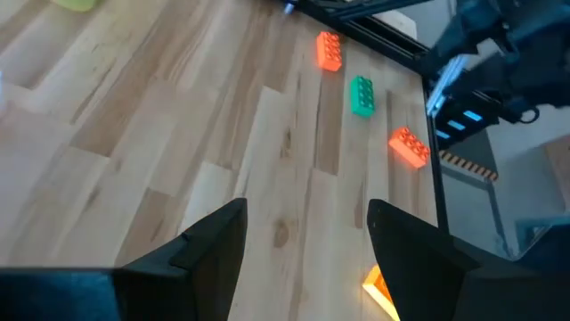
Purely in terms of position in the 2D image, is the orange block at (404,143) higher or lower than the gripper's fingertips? higher
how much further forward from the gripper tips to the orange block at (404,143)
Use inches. 13.7
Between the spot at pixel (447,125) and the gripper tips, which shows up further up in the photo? the spot at pixel (447,125)
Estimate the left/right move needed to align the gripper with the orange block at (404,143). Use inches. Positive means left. -7.0
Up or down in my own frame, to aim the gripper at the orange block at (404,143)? down
